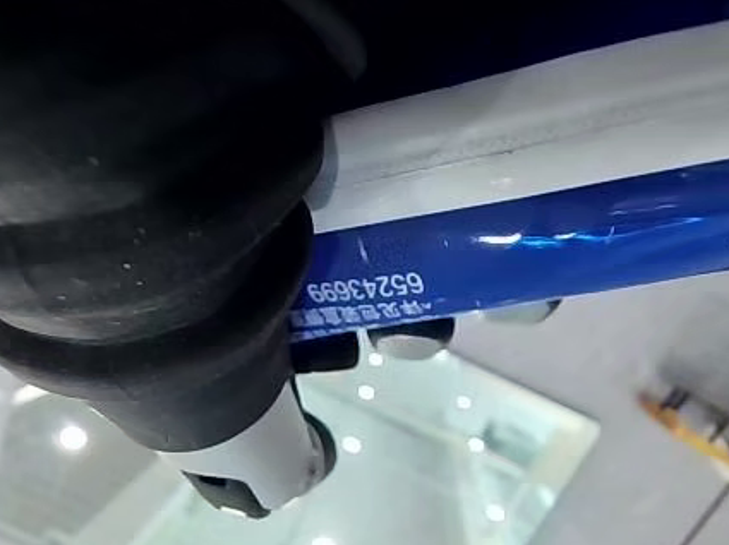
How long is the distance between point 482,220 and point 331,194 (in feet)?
0.072

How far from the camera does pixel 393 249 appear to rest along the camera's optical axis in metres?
0.080

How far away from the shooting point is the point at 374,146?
0.070m

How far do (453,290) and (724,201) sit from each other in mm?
39

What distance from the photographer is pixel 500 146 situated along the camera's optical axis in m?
0.067

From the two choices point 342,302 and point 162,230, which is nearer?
point 162,230

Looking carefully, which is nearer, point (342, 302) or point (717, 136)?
point (717, 136)

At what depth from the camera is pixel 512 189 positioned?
7.0 centimetres

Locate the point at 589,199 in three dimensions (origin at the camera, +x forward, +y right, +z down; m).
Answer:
(0.073, 0.032, -0.010)

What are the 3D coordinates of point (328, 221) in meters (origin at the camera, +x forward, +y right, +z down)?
(0.077, -0.005, -0.007)

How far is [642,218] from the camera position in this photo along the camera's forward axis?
2.87 inches

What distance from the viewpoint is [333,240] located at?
81 millimetres

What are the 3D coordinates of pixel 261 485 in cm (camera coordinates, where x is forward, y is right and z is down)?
(9.3, -1.9, 3.9)

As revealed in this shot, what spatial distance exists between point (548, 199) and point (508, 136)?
1.2 cm

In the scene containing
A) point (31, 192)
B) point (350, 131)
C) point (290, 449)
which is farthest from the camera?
point (290, 449)

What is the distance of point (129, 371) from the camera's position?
0.208 feet

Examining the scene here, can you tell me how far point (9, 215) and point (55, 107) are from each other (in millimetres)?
11

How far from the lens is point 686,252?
7.5cm

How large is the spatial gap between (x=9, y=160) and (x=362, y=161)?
0.130 ft

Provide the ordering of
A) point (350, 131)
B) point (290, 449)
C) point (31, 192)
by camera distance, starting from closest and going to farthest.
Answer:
point (31, 192), point (350, 131), point (290, 449)

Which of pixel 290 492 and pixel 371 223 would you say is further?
pixel 290 492

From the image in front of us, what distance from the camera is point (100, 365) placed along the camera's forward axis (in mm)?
63

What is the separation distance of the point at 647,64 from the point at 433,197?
0.097ft
